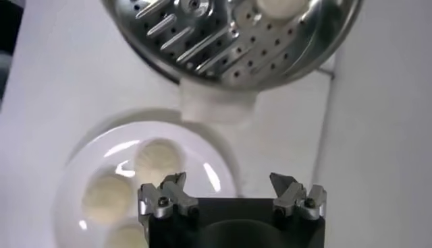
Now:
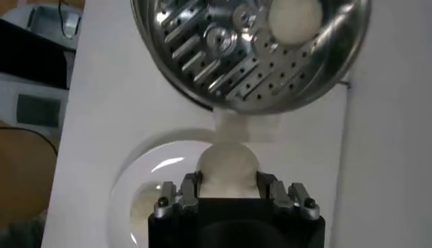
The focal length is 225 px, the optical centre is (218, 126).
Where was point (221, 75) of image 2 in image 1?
[194, 45]
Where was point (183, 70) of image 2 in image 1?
[148, 35]
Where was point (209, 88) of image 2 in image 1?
[179, 59]
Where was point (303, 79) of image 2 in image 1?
[286, 60]
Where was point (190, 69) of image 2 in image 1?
[158, 34]
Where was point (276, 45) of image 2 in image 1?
[259, 16]
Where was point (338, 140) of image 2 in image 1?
[317, 133]
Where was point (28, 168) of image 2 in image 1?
out of view
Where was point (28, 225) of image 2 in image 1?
out of view
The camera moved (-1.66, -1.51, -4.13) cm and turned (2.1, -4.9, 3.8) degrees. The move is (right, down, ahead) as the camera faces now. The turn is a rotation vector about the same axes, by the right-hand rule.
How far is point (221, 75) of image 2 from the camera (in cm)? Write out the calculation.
Match in image 1: (194, 45)
Lens distortion: small
Corrected for the turn = (194, 45) rotated by (-2.1, 4.9, -3.8) degrees = (209, 56)
Disparity in y = 56 - 75 = -19 px
Pixels from centre = 56 - 126 = -70 px
Depth = (focal length * move down - pixels from centre * move ahead) / disparity = (225 * (-1.51) - (-70) * (-4.13)) / (-19) = (-339.75 - 289.1) / (-19) = -628.85 / (-19) = 33.1 cm
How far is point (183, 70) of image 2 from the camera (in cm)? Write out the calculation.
Match in image 1: (148, 35)
Lens distortion: small
Corrected for the turn = (148, 35) rotated by (-2.1, 4.9, -3.8) degrees = (164, 50)
Disparity in y = 50 - 70 = -20 px
Pixels from centre = 50 - 126 = -76 px
Depth = (focal length * move down - pixels from centre * move ahead) / disparity = (225 * (-1.51) - (-76) * (-4.13)) / (-20) = (-339.75 - 313.88) / (-20) = -653.63 / (-20) = 32.7 cm
